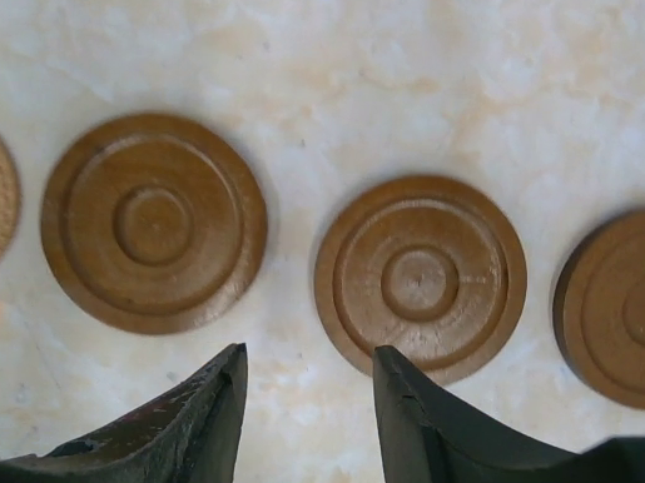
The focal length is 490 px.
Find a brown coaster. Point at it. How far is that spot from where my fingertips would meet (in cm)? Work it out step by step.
Where the fingertips would meet: pixel (309, 352), depth ≈ 14.9 cm
Brown coaster: pixel (153, 218), depth ≈ 24.2 cm
Forward = object depth - fingertip depth = 24.2 - 14.9 = 9.3 cm
Right of the fingertips ≈ -7.9 cm
Down from the fingertips ≈ -5.3 cm
Distance = √(forward² + right² + down²) = √(9.3² + (-7.9)² + (-5.3)²) = 13.3 cm
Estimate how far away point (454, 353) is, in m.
0.25
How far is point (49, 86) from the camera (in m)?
0.24
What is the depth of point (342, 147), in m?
0.25
